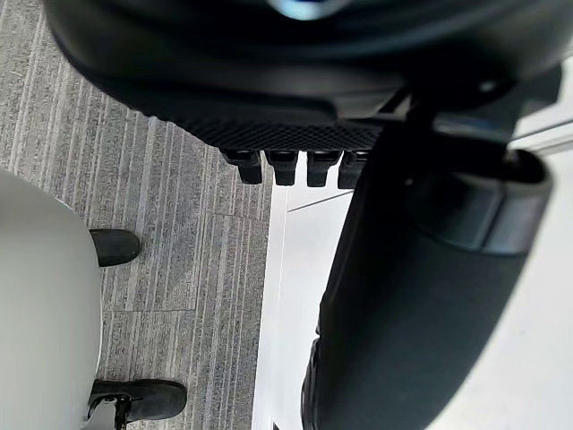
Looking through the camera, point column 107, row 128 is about 518 mm away.
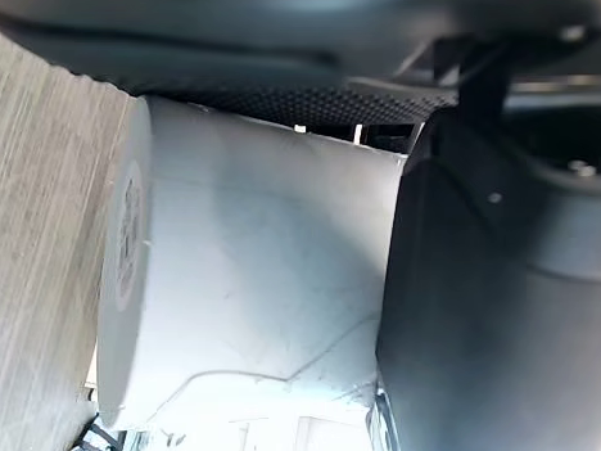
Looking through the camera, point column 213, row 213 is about 69 mm away.
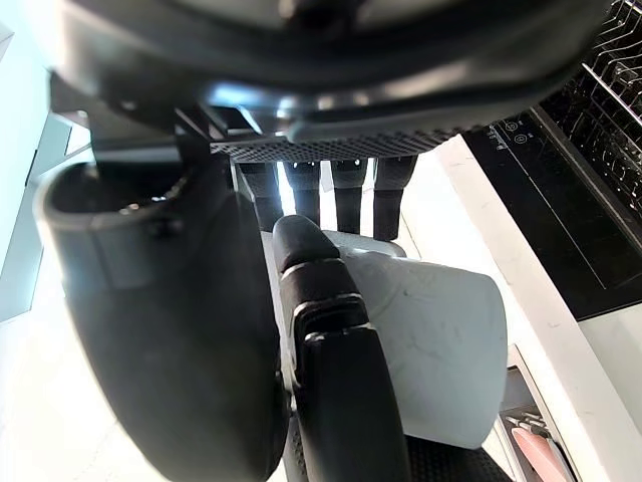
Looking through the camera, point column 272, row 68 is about 44 mm away.
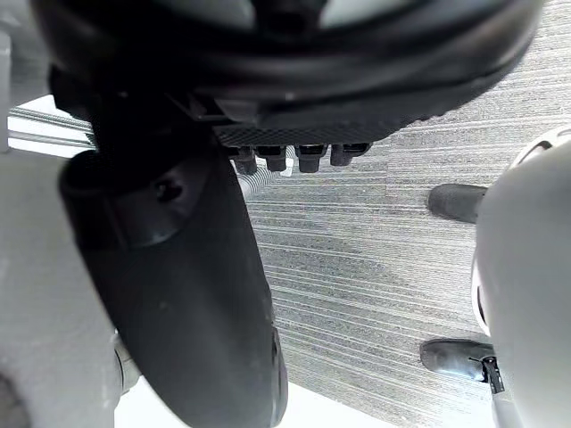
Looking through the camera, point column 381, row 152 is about 586 mm away.
